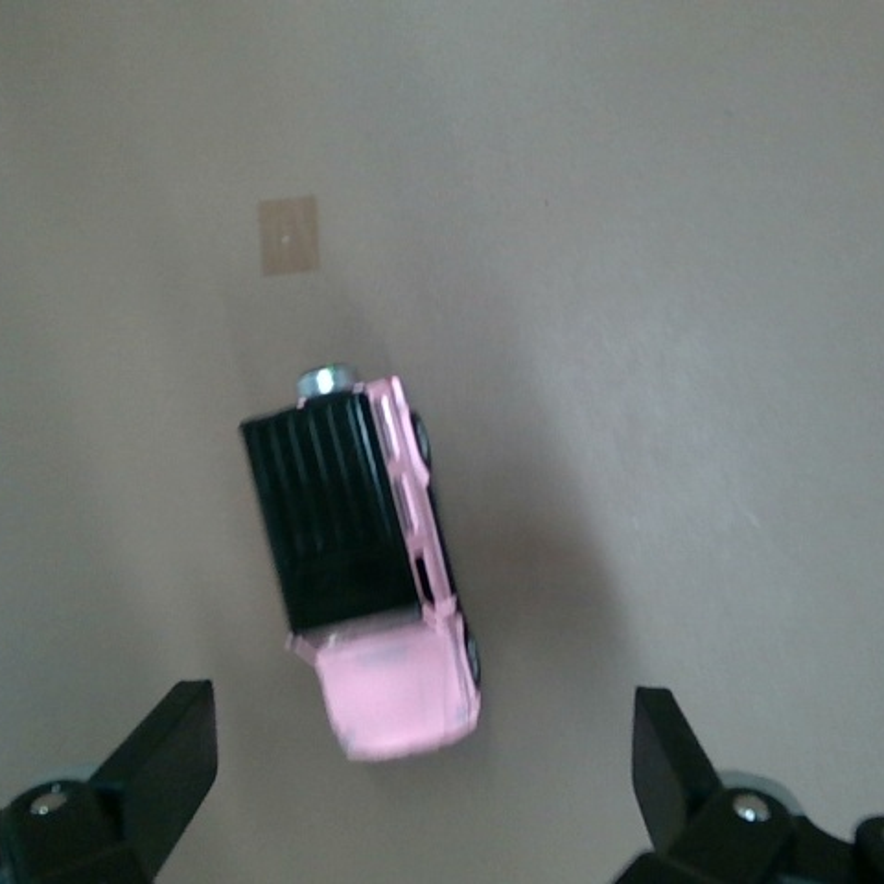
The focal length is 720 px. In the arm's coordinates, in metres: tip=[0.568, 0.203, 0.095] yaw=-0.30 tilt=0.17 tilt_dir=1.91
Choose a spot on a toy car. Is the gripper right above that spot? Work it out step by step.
Toy car: pixel (339, 461)
Spot straight below the gripper: (464, 632)
Gap right in the picture ≈ -0.034 m
Gap up in the picture ≈ 0.056 m
Picture right, in the arm's axes = (cos(yaw), sin(yaw)) = (cos(-0.30), sin(-0.30)) = (0.955, -0.296)
Picture up, in the arm's axes = (-sin(yaw), cos(yaw)) = (0.296, 0.955)
Move = gap right · picture right + gap up · picture up = -0.034 · (0.955, -0.296) + 0.056 · (0.296, 0.955) = (-0.016, 0.064) m
New position = tip + move = (0.568, 0.203) + (-0.016, 0.064) = (0.552, 0.267) m
Length of the move = √((-0.016)² + 0.064²) = 0.066 m
Lined up (within 0.02 m)? 0.066 ≥ 0.02, so no
